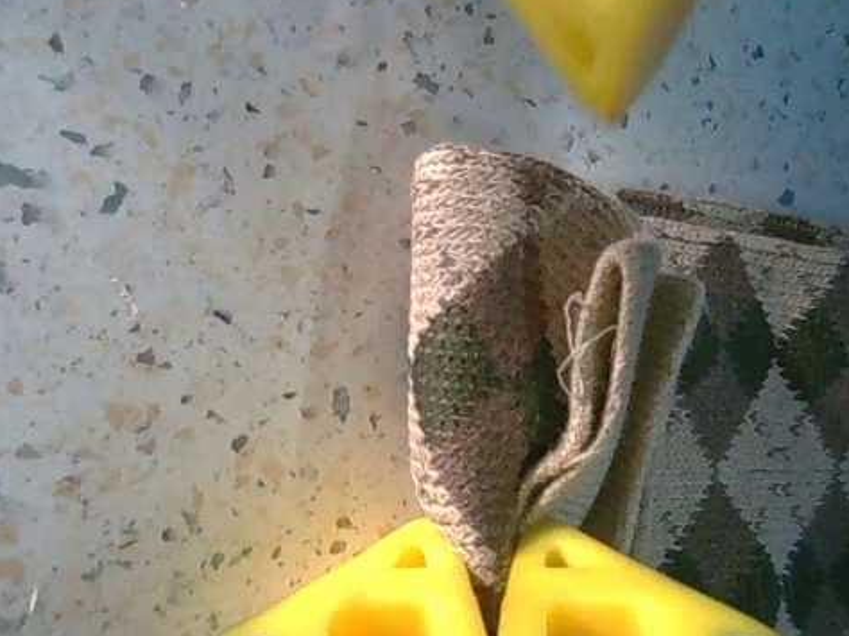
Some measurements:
in gripper-cam coordinates, is the short roll at column 500, row 350 an up move or a down move?

Up.

